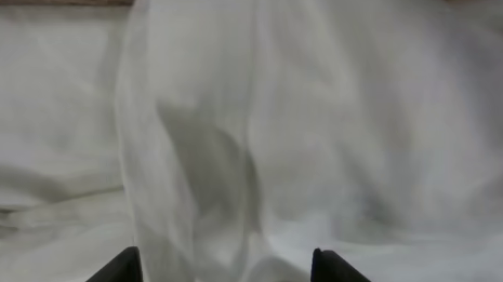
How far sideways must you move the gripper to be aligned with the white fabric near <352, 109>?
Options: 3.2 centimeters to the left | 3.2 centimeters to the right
3.2 centimeters to the right
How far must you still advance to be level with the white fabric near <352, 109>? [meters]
0.019 meters
